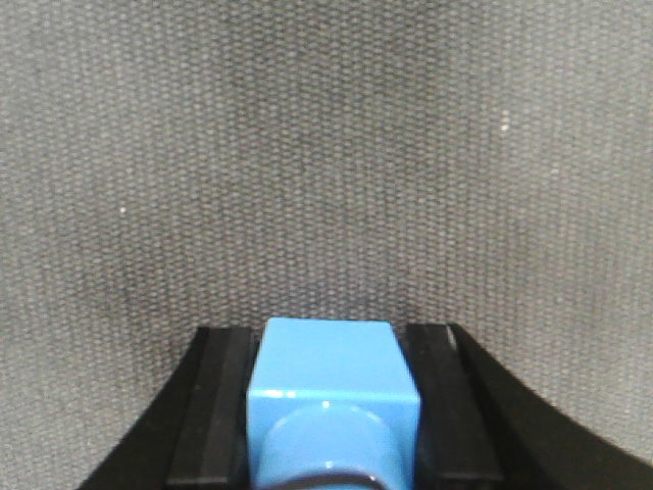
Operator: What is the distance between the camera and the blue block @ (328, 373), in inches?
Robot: 3.5 inches
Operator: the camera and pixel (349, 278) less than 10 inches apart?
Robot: yes
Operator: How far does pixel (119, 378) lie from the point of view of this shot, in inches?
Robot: 5.2 inches
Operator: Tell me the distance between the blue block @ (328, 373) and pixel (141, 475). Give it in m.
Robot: 0.034 metres
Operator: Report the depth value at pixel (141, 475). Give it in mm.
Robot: 68 millimetres
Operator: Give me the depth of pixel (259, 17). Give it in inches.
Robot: 4.6 inches
